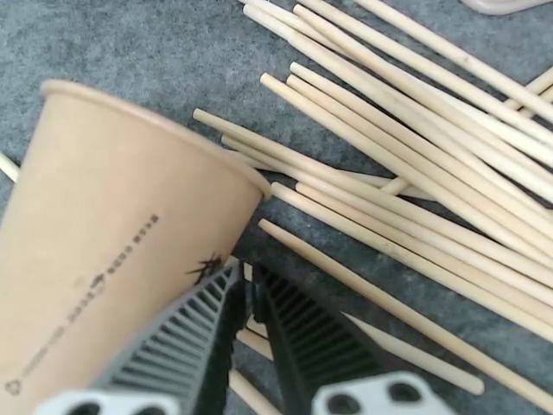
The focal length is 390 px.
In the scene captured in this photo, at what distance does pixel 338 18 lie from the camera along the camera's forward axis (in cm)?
17.4

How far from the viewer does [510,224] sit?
0.461ft

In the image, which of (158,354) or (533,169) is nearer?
(158,354)

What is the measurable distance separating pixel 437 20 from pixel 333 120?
0.071 metres

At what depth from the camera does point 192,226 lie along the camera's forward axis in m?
0.110

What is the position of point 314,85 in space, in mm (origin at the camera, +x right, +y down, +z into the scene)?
(17, -52, 166)

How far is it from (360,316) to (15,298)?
110mm

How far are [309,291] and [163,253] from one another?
0.139ft

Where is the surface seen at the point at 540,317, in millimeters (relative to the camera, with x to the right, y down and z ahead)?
(92, 38, 135)

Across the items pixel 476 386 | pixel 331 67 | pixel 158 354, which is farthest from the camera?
pixel 331 67

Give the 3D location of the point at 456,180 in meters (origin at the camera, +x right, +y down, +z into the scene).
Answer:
(0.067, -0.010, 0.145)

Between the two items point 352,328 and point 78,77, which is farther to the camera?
point 78,77

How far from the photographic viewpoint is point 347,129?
0.510 ft

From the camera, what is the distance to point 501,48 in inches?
6.67

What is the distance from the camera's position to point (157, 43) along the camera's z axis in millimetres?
183

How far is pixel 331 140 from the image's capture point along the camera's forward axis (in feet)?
0.538

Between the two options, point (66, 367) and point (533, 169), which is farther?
point (533, 169)

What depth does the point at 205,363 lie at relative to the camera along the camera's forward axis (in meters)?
0.085

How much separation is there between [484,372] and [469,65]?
0.388ft

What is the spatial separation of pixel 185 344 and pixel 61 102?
71 millimetres

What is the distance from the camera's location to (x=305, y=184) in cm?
15.5

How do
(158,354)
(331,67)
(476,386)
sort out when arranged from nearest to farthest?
1. (158,354)
2. (476,386)
3. (331,67)
